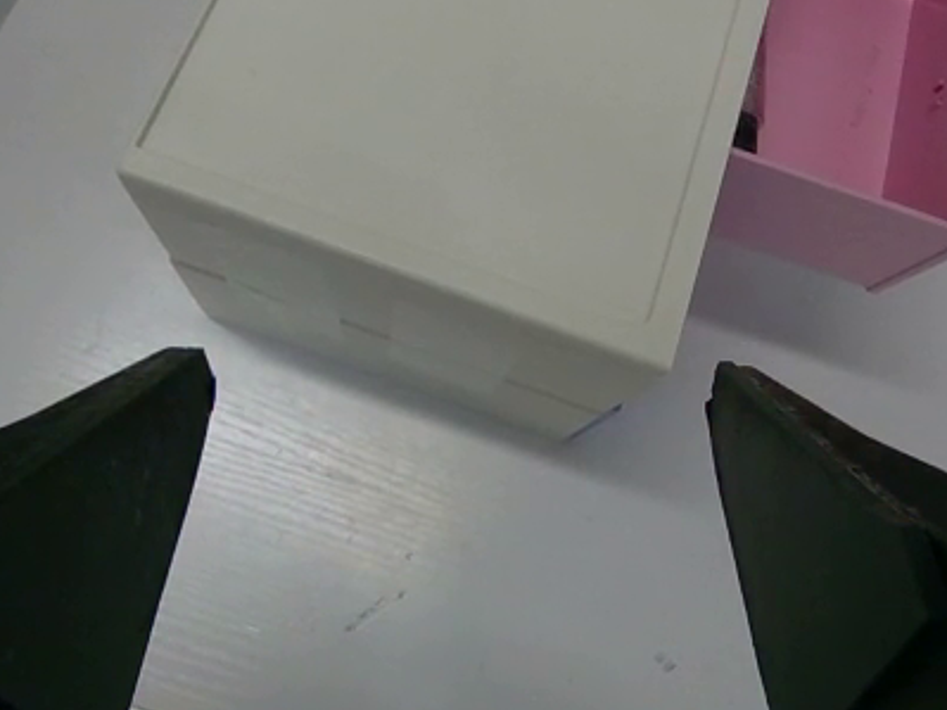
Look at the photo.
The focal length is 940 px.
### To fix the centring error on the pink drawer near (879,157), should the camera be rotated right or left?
right

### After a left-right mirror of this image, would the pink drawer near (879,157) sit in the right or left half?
left

